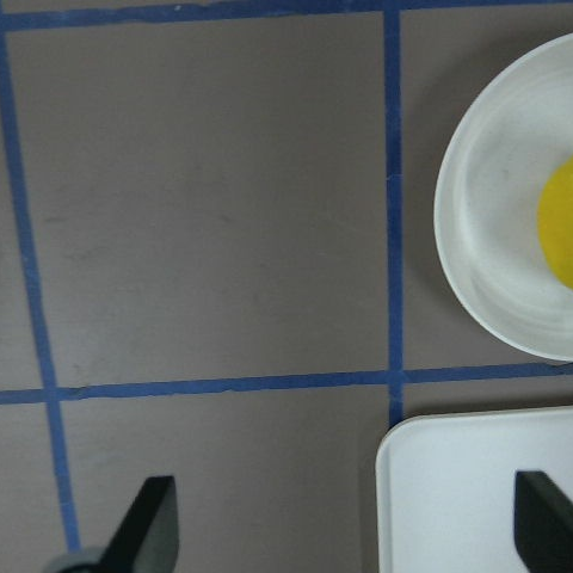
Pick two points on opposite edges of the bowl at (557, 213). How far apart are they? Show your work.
True span ~ 19.2 cm
Opposite edges: (557, 38), (557, 359)
Span in the image = 359 - 38 = 321 px
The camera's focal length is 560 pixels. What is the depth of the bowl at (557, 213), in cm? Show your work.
Depth = focal length * true span / span in the image = 560 * 19.2 / 321 = 33.5 cm
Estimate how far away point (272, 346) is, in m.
0.377
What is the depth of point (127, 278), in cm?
36.5
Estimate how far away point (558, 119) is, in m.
0.341
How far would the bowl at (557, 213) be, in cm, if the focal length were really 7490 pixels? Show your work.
Depth = focal length * true span / span in the image = 7490 * 19.2 / 321 = 448.0 cm
